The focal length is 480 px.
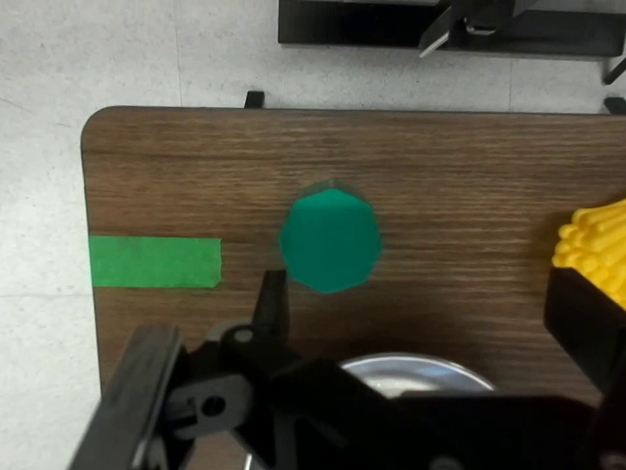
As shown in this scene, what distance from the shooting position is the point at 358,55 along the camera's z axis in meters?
0.84

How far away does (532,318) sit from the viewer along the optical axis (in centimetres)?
22.6

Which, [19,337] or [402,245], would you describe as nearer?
[402,245]

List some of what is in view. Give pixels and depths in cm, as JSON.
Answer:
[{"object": "green tape", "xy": [154, 261], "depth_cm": 22.7}, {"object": "table", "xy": [451, 149], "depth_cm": 21.2}, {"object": "green block", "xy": [331, 241], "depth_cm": 17.2}]

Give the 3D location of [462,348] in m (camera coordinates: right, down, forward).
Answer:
(0.073, 0.056, 0.231)

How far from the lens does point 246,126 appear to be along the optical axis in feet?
0.70

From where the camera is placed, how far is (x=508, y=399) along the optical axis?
9.3 cm

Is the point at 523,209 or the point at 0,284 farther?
the point at 0,284

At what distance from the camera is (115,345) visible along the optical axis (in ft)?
0.78

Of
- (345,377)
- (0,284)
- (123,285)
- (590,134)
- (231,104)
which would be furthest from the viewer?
(0,284)

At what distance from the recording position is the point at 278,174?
0.22 m

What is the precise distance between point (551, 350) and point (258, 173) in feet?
0.54

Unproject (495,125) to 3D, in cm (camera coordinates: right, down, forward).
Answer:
(8.1, -4.8, 20.9)

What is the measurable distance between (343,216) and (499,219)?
88 mm

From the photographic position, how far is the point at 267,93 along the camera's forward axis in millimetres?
870

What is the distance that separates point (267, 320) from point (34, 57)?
0.96 metres

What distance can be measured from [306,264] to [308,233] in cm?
1.1

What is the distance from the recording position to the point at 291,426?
95 millimetres
